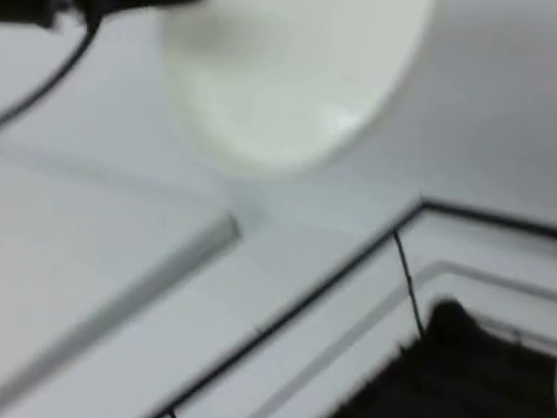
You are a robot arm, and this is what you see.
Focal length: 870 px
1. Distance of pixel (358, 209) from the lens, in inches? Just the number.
30.7
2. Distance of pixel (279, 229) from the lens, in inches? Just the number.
30.9
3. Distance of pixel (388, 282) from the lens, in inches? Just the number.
27.0
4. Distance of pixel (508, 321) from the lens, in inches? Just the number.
24.5
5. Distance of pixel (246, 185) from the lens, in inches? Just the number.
34.3
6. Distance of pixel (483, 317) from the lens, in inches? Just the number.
24.5
